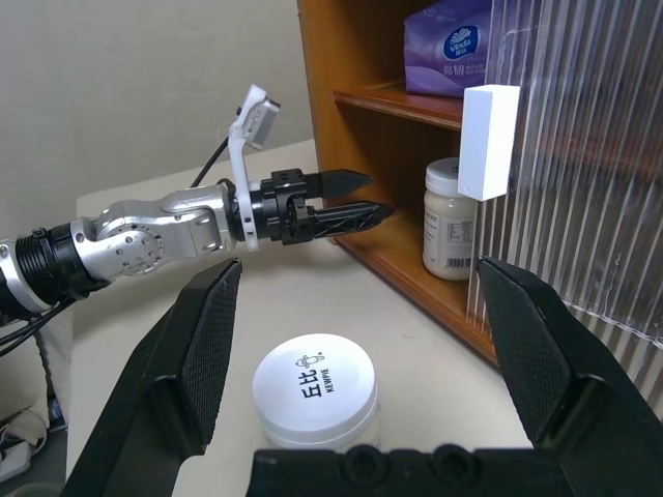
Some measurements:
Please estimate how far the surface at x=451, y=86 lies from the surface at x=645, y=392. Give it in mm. 218 millimeters.
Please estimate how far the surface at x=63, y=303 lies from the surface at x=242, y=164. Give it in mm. 179 millimeters.
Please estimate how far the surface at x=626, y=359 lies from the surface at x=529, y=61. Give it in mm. 147 millimeters.
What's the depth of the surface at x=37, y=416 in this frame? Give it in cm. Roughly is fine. 111 centimeters.
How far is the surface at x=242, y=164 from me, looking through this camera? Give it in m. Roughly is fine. 0.31 meters.
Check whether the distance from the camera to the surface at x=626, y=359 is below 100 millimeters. No.
